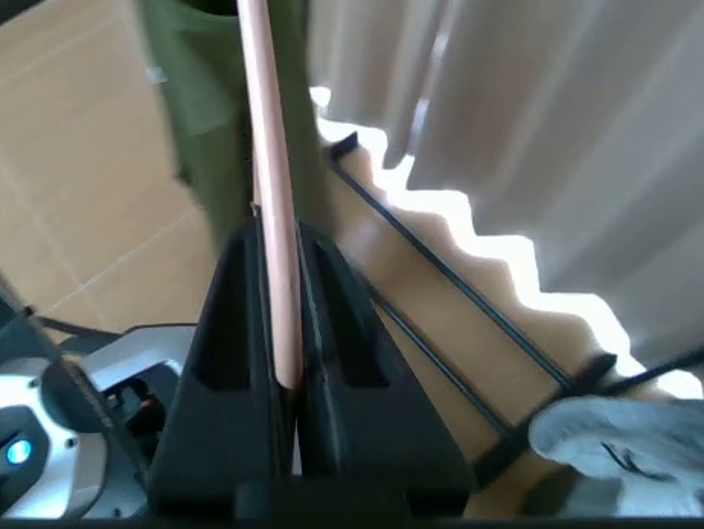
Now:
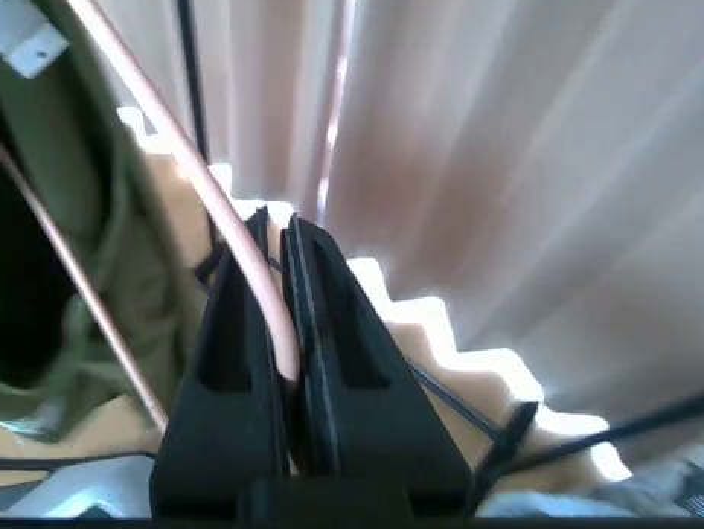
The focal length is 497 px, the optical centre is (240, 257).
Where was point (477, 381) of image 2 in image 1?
[557, 323]
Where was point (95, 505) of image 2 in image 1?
[162, 362]
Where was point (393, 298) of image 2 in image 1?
[479, 232]
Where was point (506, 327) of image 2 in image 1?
[595, 273]
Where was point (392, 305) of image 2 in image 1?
[477, 239]
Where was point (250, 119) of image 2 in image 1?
[354, 32]
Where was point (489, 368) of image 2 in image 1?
[572, 311]
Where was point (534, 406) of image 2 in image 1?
[612, 358]
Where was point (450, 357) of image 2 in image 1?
[532, 296]
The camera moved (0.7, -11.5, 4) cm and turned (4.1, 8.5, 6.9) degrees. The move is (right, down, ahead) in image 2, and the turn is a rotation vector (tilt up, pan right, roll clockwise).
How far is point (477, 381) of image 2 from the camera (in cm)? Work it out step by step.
Match in image 1: (557, 323)
Lens distortion: small
Corrected for the turn = (557, 323) rotated by (-4.1, -8.5, -6.9) degrees = (471, 321)
Disparity in y = 321 - 381 = -60 px
Pixels from centre = 321 - 257 = 64 px
Depth = (focal length · move down - pixels from centre · move ahead) / disparity = (497 · (-11.5) - 64 · 4) / (-60) = (-5715.5 - 256) / (-60) = -5971.5 / (-60) = 99.5 cm
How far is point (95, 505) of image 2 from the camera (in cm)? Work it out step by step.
Match in image 1: (162, 362)
Lens distortion: small
Corrected for the turn = (162, 362) rotated by (-4.1, -8.5, -6.9) degrees = (98, 418)
Disparity in y = 418 - 505 = -87 px
Pixels from centre = 418 - 257 = 161 px
Depth = (focal length · move down - pixels from centre · move ahead) / disparity = (497 · (-11.5) - 161 · 4) / (-87) = (-5715.5 - 644) / (-87) = -6359.5 / (-87) = 73.1 cm
